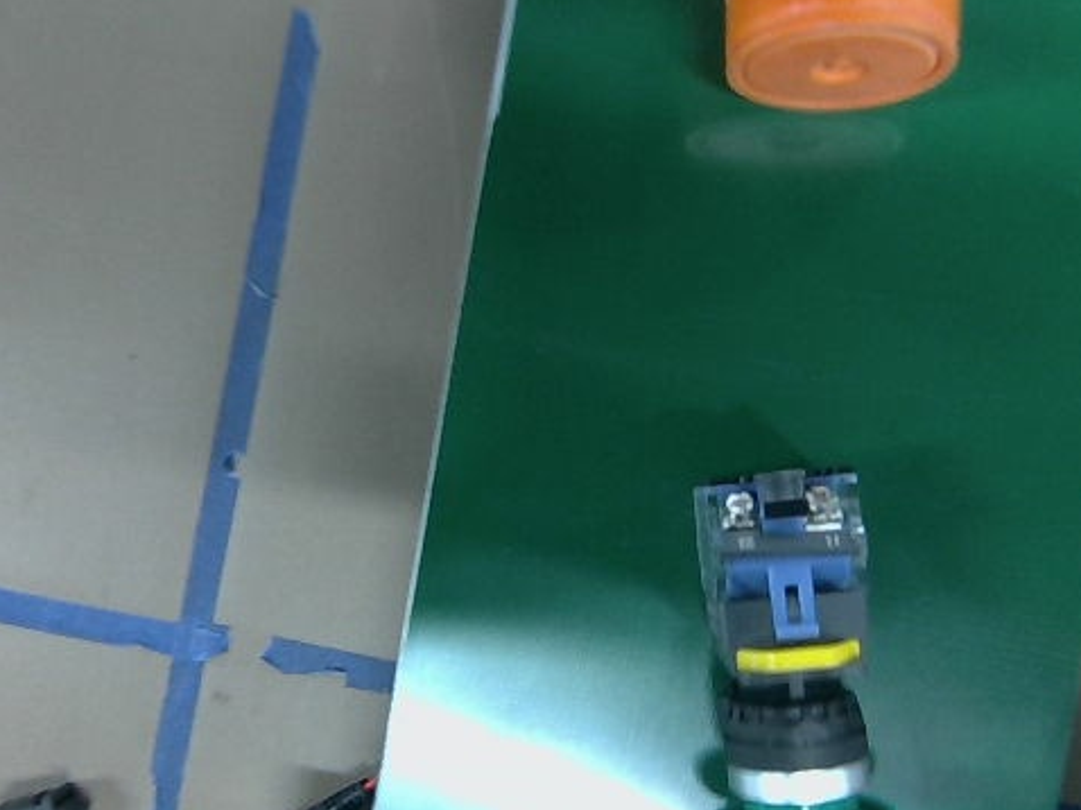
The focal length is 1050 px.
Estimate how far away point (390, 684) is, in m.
0.307
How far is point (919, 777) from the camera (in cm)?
23.1
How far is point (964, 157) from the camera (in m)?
0.231
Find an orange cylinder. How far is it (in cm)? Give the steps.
Pixel: (840, 12)
Edge pixels: (727, 19), (960, 19)
Apparent size = 960 - 727 = 233 px
Actual size ≈ 4.5 cm
Distance from the camera = focal length * actual size / apparent size = 1050 * 4.5 / 233 = 20.3 cm
